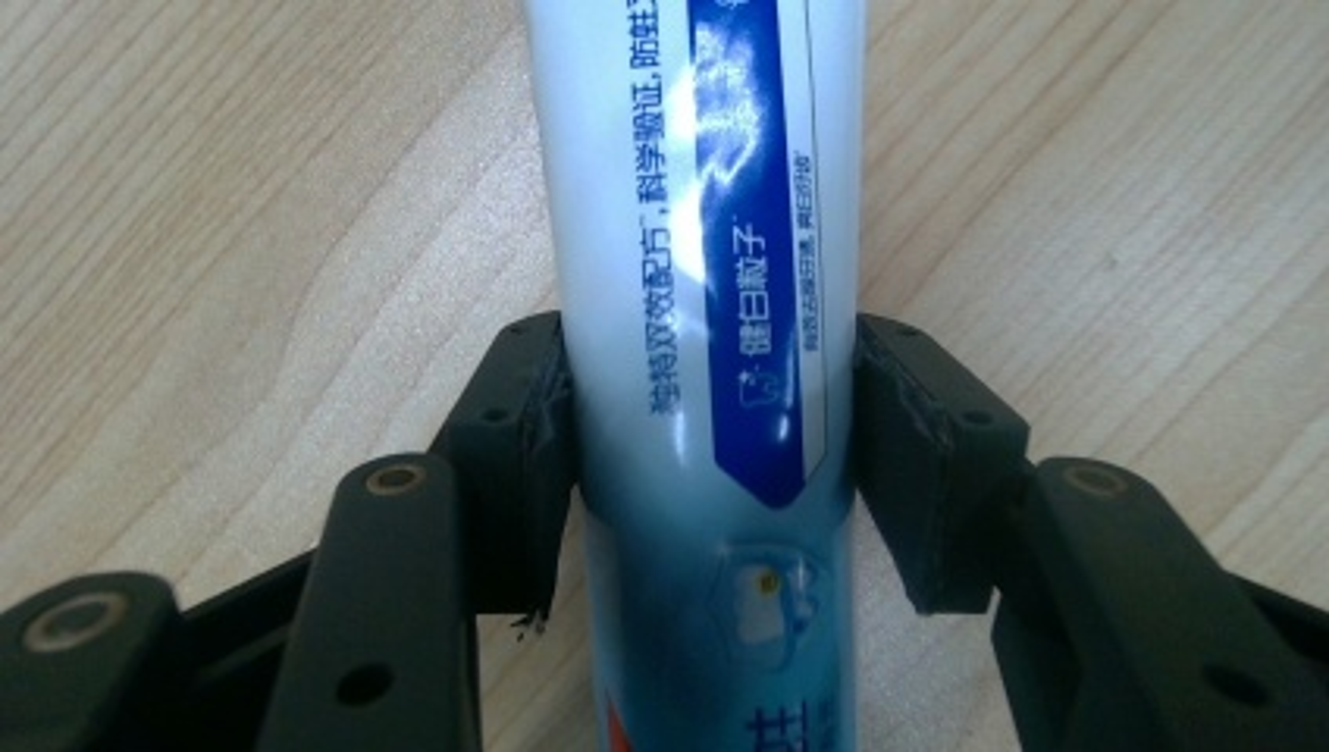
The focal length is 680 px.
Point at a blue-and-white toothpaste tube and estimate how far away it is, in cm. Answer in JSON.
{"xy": [700, 92], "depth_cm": 7.0}
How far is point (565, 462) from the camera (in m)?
0.086
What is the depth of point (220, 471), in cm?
11.2
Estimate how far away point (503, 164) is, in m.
0.107
